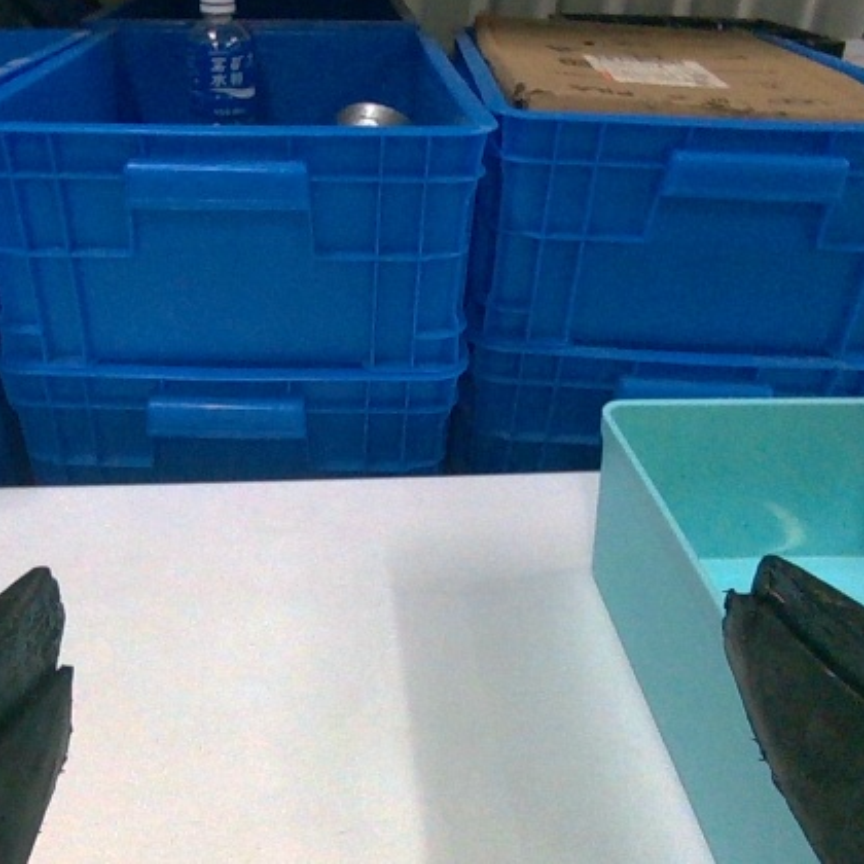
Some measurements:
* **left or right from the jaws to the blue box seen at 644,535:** right
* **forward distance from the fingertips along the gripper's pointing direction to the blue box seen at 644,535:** 20 centimeters
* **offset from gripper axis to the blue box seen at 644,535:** 13 centimeters right / 17 centimeters down
